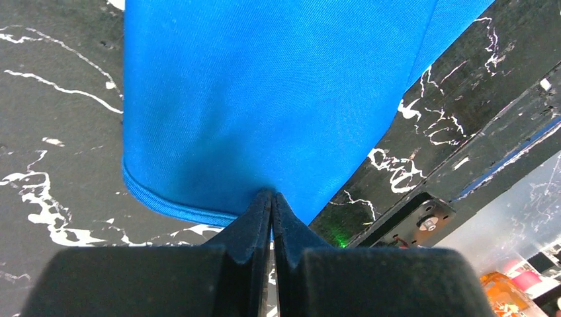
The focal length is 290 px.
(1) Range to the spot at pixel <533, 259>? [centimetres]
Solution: About 54.4 centimetres
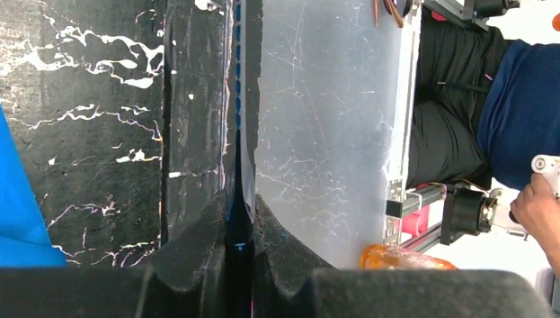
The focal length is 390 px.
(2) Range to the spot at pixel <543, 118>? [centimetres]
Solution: About 92.9 centimetres
